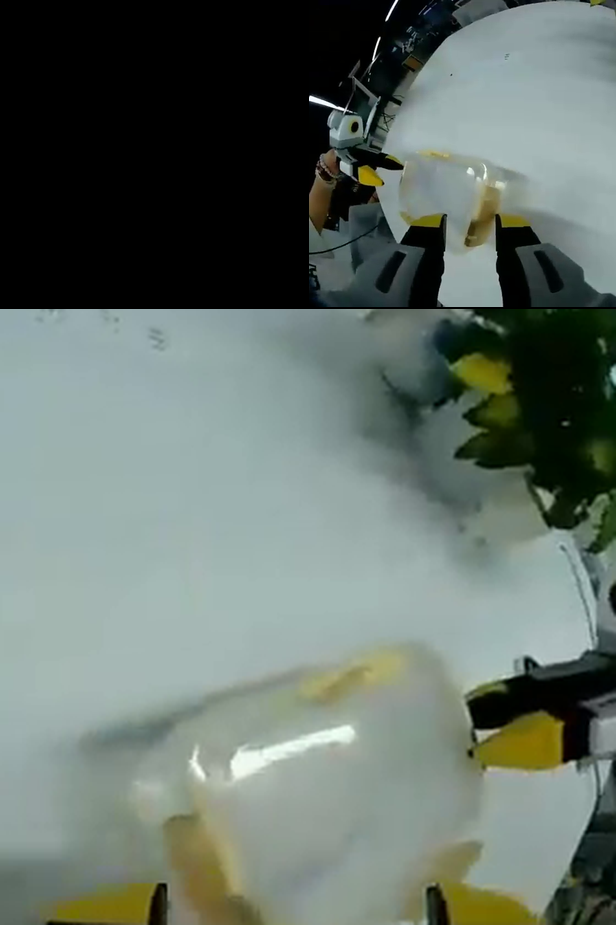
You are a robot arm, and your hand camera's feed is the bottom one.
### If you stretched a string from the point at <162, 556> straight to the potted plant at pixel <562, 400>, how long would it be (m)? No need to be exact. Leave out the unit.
0.40

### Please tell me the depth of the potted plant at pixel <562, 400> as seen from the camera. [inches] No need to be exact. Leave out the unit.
15

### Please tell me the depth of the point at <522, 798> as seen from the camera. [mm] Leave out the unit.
427

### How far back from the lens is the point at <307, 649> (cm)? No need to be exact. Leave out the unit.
28

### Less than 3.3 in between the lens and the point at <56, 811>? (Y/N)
N.

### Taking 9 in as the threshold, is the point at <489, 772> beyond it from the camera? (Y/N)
Y.

